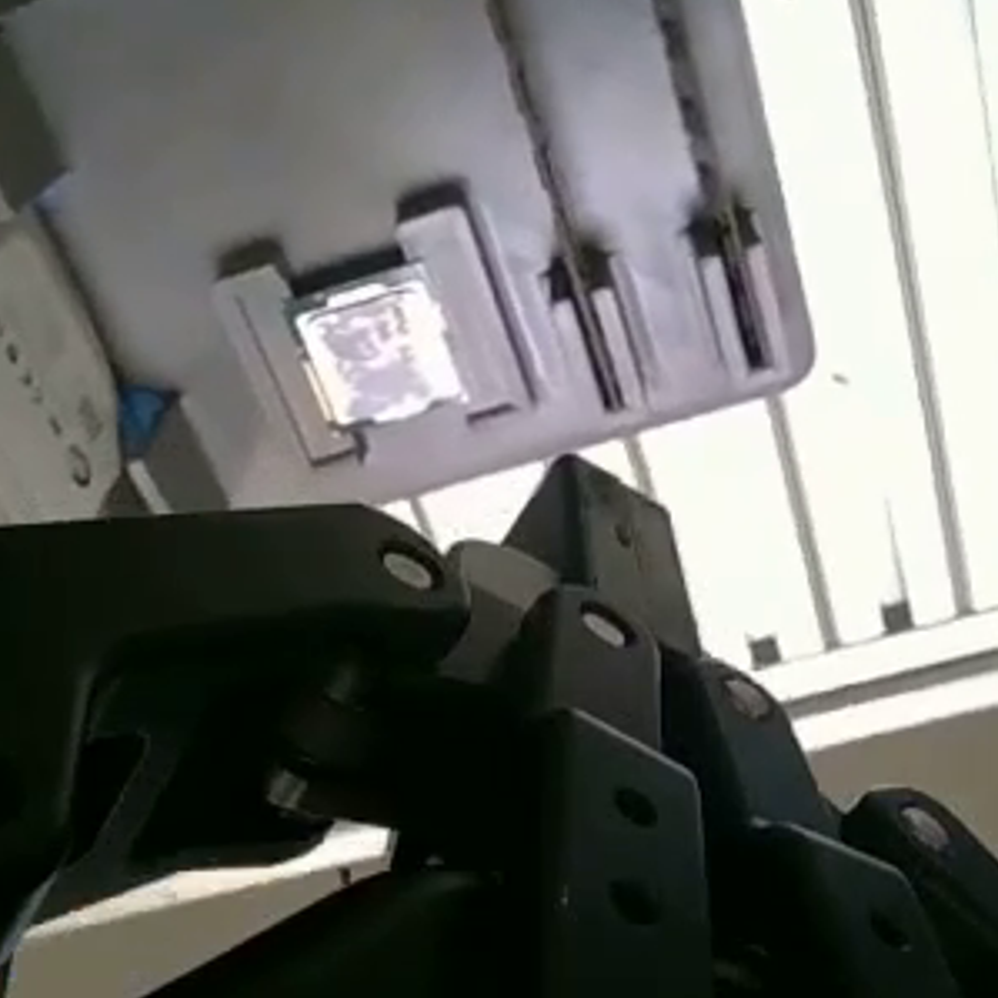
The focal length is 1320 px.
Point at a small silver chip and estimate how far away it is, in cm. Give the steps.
Location: (375, 335)
Edges: (308, 372), (449, 330)
Size in the image = sqrt((449 - 308)**2 + (372 - 330)**2) = 147 px
Real size ~ 3.7 cm
Distance from the camera = focal length * real size / size in the image = 1320 * 3.7 / 147 = 33.2 cm
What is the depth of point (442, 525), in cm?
37.1
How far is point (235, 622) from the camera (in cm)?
9.4
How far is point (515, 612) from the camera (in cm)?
12.4
